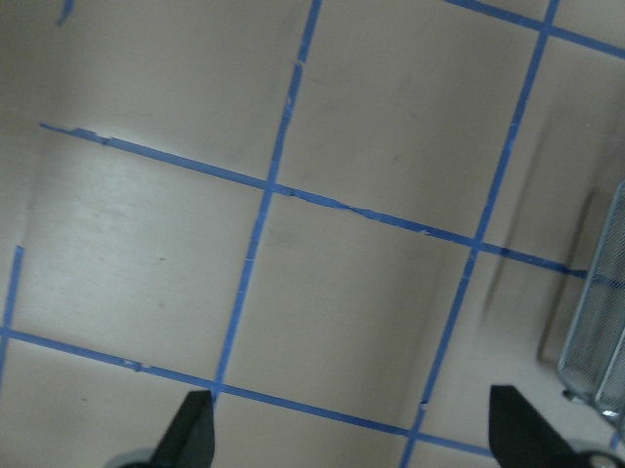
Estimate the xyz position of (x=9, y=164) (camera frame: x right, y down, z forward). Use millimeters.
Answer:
(-320, -75, 475)

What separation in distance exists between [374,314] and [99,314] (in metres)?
0.30

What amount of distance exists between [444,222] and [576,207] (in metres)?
0.15

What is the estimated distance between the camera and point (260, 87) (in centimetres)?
47.4

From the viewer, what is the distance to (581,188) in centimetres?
49.4

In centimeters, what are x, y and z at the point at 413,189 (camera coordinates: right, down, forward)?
(10.7, -5.0, 48.8)

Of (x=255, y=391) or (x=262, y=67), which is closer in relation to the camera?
(x=262, y=67)

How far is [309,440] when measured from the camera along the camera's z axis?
0.52m

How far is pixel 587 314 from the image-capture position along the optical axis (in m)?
0.49

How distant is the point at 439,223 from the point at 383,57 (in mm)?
187

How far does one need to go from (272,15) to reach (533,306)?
42.2cm

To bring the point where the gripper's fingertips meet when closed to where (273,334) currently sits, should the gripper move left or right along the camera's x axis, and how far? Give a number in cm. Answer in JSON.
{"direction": "left", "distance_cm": 5.6}

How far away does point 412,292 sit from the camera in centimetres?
50.0

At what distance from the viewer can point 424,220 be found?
0.49 m

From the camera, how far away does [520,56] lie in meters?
0.48

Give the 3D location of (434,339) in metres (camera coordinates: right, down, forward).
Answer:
(0.134, 0.116, 0.507)

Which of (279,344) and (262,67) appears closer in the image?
(262,67)

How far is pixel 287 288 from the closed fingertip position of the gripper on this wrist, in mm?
338

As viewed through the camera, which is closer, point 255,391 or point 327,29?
point 327,29

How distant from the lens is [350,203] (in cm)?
48.8

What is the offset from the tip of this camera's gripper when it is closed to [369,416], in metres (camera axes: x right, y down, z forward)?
(0.051, 0.149, 0.356)

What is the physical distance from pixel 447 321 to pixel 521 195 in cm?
15.9

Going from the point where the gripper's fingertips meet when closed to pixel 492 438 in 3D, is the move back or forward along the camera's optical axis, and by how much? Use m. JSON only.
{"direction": "back", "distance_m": 0.019}

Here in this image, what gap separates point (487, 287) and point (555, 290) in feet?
0.25

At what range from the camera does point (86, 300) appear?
49.2 centimetres
